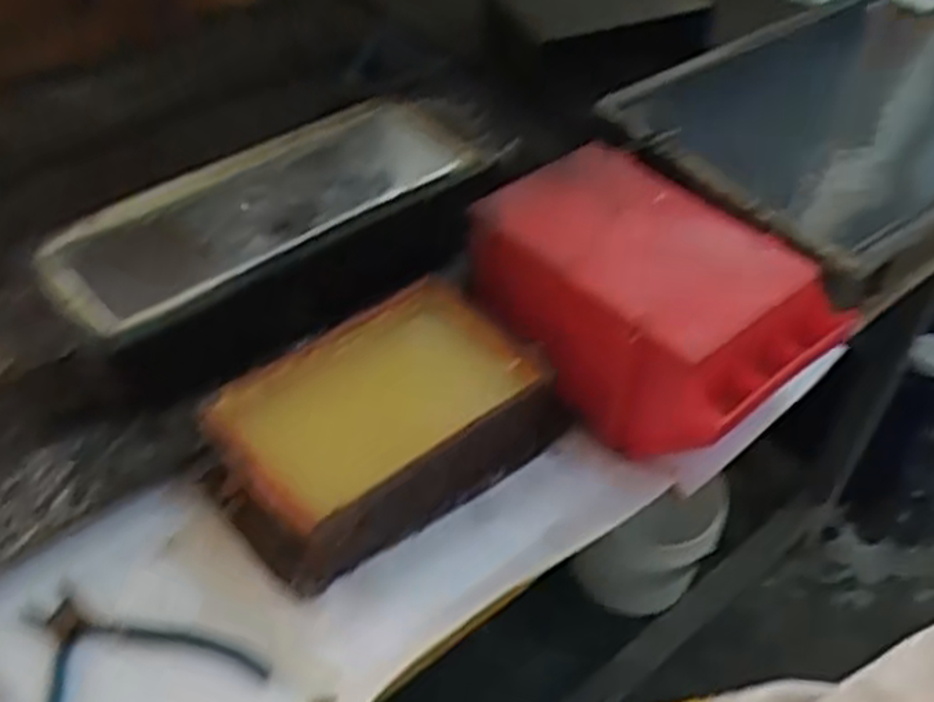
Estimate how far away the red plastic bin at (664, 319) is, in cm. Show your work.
Edges: (546, 165), (751, 412)
Actual span ≈ 22.1 cm
Span in pixels = √((751 - 546)² + (412 - 165)²) = 321 px
Focal length ≈ 940 px
Depth = focal length · actual span / span in pixels = 940 · 22.1 / 321 = 64.7 cm
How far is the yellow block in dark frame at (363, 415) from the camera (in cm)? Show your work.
Edges: (236, 528), (530, 348)
Actual span ≈ 22.5 cm
Span in pixels = √((530 - 236)² + (528 - 348)²) = 345 px
Depth = focal length · actual span / span in pixels = 940 · 22.5 / 345 = 61.3 cm
